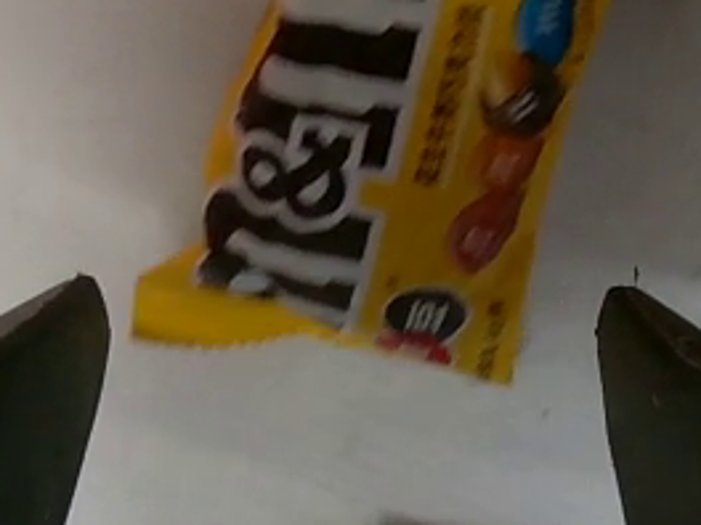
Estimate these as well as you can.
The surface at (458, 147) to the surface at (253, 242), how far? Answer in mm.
33
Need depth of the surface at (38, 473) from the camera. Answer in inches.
4.9
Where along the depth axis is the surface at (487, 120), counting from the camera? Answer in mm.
139
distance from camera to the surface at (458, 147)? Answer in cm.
14.1
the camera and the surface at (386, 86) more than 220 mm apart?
No.
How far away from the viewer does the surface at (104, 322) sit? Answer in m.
0.155
